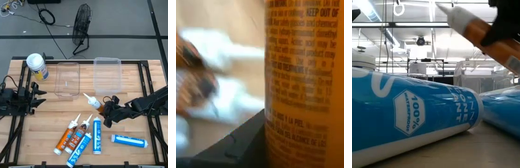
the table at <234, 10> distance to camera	367 mm
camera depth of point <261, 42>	322 mm
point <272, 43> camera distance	68 mm
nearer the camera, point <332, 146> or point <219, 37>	Point <332, 146>
